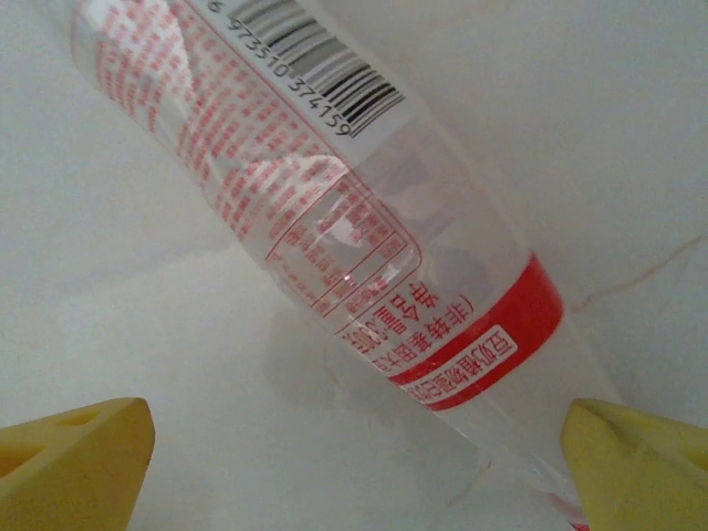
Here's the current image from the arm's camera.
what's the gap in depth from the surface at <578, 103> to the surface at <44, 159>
3.0 centimeters.
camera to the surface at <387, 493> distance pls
13.8 centimeters.
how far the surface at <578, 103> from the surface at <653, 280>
5.5 centimeters.
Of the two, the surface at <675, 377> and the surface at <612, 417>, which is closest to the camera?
The surface at <612, 417>.
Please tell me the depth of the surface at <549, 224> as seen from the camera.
12.7 centimeters.
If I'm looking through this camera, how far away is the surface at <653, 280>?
12.3 centimeters.
